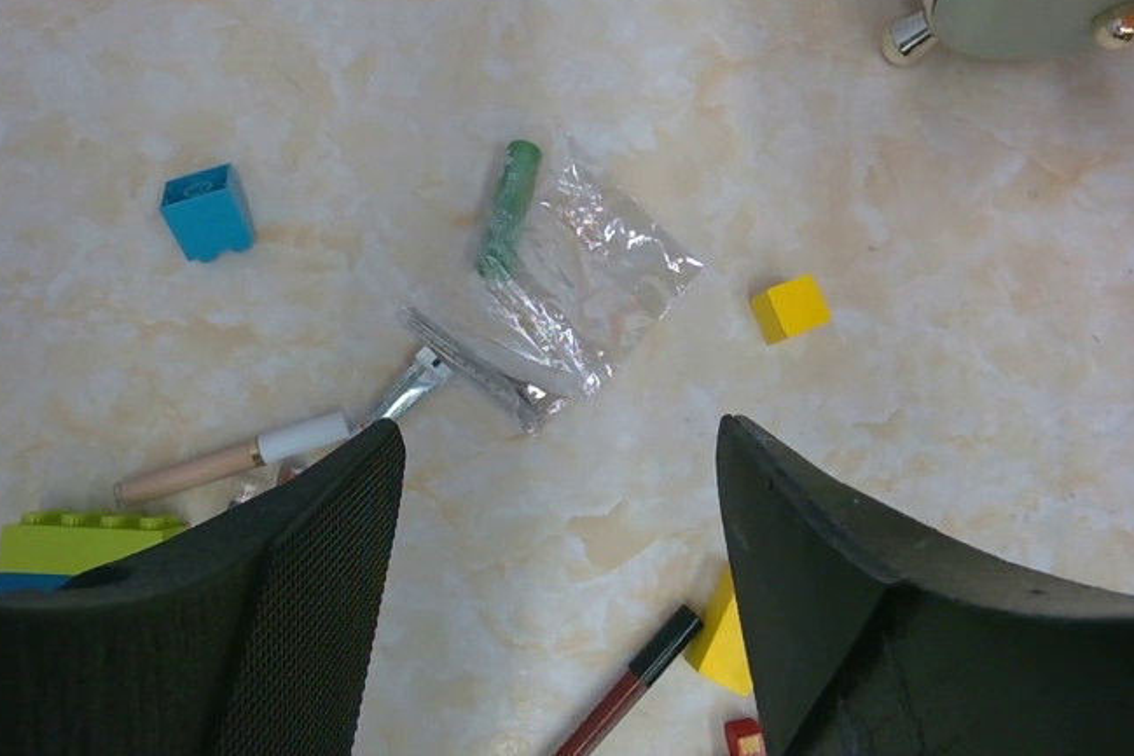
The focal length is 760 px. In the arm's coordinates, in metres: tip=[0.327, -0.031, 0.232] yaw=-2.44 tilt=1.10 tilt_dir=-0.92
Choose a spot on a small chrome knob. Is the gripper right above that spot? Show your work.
Small chrome knob: pixel (1120, 23)
Spot straight below the gripper: (518, 479)
Offset right in the image ≈ 0.284 m
Offset up in the image ≈ 0.213 m
Image right, in the arm's axes = (cos(yaw), sin(yaw)) = (cos(-2.44), sin(-2.44)) = (-0.764, -0.645)
Image up, in the arm's axes = (-sin(yaw), cos(yaw)) = (0.645, -0.764)
Move = offset right × image right + offset up × image up = 0.284 × (-0.764, -0.645) + 0.213 × (0.645, -0.764) = (-0.080, -0.346) m
Goal = tip + move = (0.327, -0.031) + (-0.080, -0.346) = (0.247, -0.377) m
Distance to move = √((-0.080)² + (-0.346)²) = 0.355 m
Lined up (within 0.02 m)? 0.355 ≥ 0.02, so no
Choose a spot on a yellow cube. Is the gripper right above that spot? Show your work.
Yellow cube: pixel (790, 309)
Spot straight below the gripper: (518, 479)
Offset right in the image ≈ 0.127 m
Offset up in the image ≈ 0.080 m
Image right, in the arm's axes = (cos(yaw), sin(yaw)) = (cos(-2.44), sin(-2.44)) = (-0.764, -0.645)
Image up, in the arm's axes = (-sin(yaw), cos(yaw)) = (0.645, -0.764)
Move = offset right × image right + offset up × image up = 0.127 × (-0.764, -0.645) + 0.080 × (0.645, -0.764) = (-0.045, -0.143) m
Goal = tip + move = (0.327, -0.031) + (-0.045, -0.143) = (0.282, -0.174) m
Distance to move = √((-0.045)² + (-0.143)²) = 0.150 m
Lined up (within 0.02 m)? 0.150 ≥ 0.02, so no
